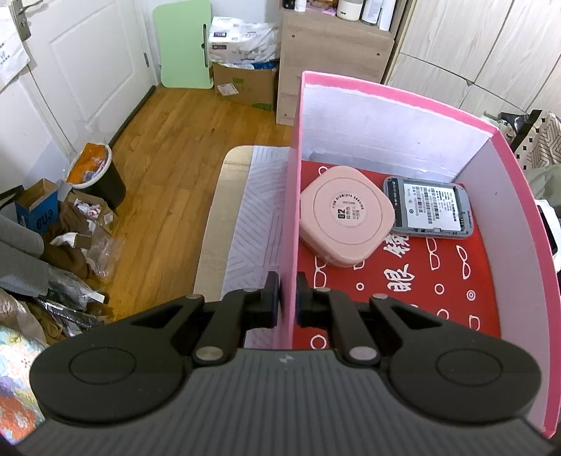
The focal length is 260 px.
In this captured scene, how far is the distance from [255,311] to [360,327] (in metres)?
0.041

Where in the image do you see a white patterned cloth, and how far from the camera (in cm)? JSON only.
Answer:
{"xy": [245, 218], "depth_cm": 23.4}

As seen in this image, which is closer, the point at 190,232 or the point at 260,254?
the point at 260,254

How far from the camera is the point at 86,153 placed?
762 mm

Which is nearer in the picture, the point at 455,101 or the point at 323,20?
the point at 323,20

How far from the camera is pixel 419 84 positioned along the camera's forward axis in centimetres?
92.8

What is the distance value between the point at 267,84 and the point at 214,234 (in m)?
1.231

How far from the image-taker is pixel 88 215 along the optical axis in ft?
2.790

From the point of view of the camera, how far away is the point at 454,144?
0.699 ft

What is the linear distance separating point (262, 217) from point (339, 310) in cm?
15.8

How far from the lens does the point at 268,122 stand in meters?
1.341

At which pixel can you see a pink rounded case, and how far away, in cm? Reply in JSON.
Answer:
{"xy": [345, 219], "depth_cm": 19.6}

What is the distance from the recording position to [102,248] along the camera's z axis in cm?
89.2

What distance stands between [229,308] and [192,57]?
1636 mm

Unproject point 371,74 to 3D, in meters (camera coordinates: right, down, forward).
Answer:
(0.382, -0.618, 0.975)

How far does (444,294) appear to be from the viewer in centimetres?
19.0

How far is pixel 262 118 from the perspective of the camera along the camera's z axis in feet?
4.449

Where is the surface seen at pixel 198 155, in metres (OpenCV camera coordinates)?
(-0.416, -0.296, 1.207)

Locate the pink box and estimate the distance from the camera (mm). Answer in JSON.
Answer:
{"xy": [403, 95], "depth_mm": 183}
